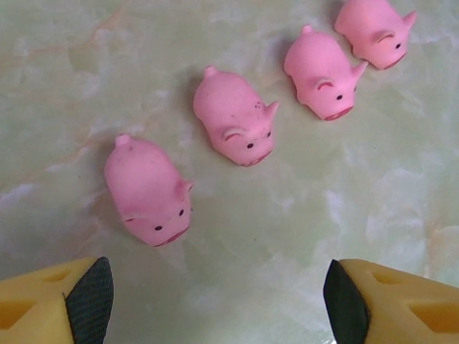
the pink pig at pixel [149, 189] lateral side relative to the gripper	Left
lens-to-pink pig at pixel [149, 189] distance	15.8cm
